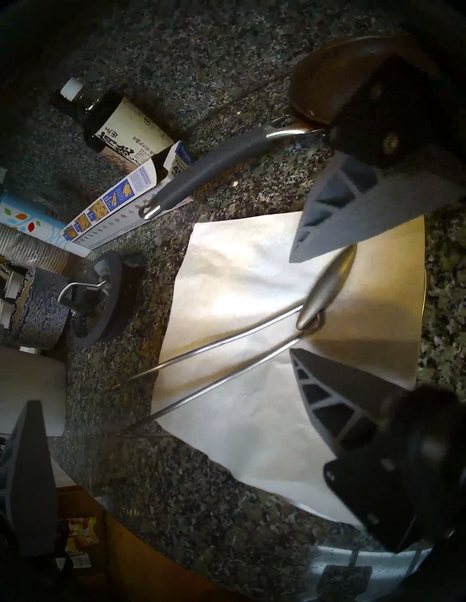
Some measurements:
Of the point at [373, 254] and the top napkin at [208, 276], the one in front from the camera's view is the point at [373, 254].
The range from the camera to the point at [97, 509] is 1394 mm.
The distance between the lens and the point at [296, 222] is 151 mm.
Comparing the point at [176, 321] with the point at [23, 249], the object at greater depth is the point at [23, 249].
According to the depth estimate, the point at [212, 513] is 169 mm from the camera.
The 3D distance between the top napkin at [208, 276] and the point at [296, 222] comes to 77 mm.
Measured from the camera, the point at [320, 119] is 168 mm away.
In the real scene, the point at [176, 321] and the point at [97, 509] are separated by 2202 mm, point to point.
